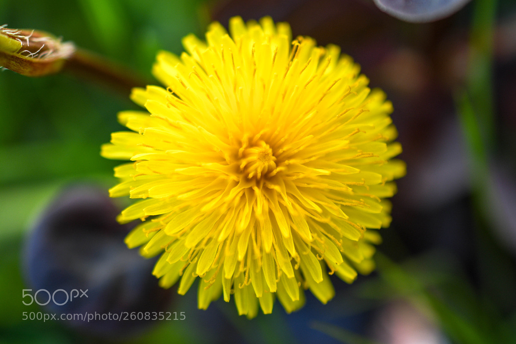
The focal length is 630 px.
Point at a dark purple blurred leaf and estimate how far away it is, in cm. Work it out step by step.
Pixel: (91, 264)
Opposite edges: (48, 207), (140, 328)
Size in the image = √((140 - 48)² + (328 - 207)²) = 152 px
Actual size ≈ 2.3 cm
Depth = focal length · actual size / size in the image = 630 · 2.3 / 152 = 9.5 cm
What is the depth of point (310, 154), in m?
0.075
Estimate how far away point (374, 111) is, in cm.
8.0
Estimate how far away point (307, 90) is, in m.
0.076
